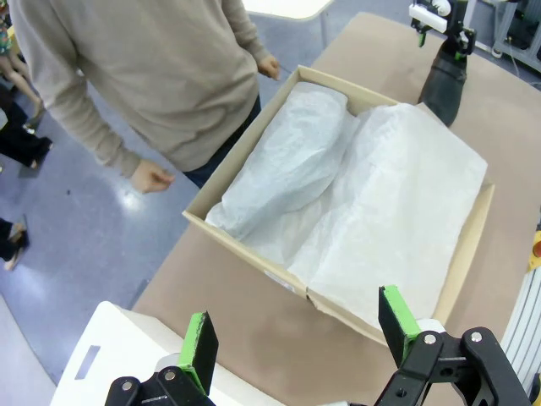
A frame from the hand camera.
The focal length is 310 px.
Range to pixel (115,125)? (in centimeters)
Approximately 202.6 centimeters.
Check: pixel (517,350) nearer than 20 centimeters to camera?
no
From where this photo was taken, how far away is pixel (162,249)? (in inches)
Looks like 64.6 inches.
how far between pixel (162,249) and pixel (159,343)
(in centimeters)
Close to 136.7 centimeters.
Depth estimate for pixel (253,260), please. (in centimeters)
Looks like 40.3 centimeters.
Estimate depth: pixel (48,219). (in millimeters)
About 1921 millimeters.
